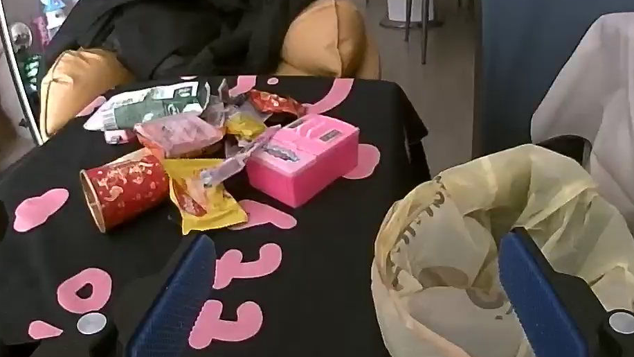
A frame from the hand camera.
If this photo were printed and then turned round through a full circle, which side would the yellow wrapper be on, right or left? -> Left.
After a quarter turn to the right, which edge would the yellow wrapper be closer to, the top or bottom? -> Top.
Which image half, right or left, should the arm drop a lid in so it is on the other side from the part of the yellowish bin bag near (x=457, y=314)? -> Left.
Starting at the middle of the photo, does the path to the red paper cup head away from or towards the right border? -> Away from.
